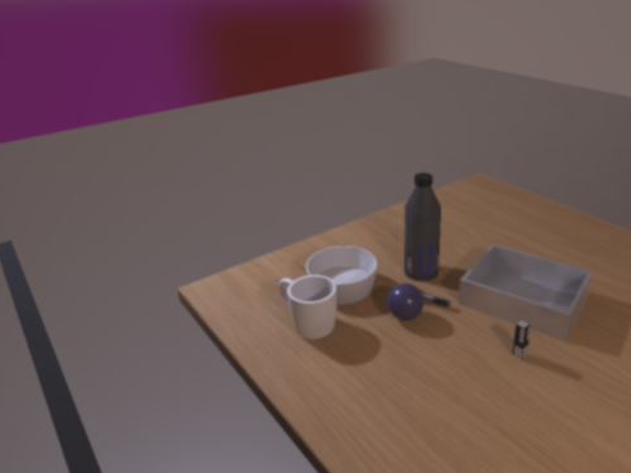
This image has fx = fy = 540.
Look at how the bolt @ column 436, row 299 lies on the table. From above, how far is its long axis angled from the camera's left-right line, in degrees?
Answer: Approximately 33°.
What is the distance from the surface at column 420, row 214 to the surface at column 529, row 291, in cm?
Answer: Approximately 22 cm.
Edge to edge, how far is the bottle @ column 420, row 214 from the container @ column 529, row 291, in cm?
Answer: Approximately 7 cm.
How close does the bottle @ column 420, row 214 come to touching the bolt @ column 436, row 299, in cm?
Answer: Approximately 4 cm.
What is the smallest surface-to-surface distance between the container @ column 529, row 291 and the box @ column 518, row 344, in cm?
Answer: Approximately 5 cm.
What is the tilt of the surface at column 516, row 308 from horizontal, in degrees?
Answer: Approximately 90°.
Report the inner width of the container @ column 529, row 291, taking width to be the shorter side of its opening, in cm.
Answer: Approximately 12 cm.
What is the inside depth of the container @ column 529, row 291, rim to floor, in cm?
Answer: Approximately 4 cm.
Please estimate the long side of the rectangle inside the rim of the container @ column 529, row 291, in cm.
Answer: Approximately 16 cm.
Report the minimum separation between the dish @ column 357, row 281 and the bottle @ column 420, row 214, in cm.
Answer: Approximately 5 cm.
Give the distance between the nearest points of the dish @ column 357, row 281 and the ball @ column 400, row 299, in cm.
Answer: Approximately 5 cm.
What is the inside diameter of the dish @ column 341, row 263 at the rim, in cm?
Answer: Approximately 12 cm.
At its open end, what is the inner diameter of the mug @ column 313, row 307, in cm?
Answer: Approximately 6 cm.
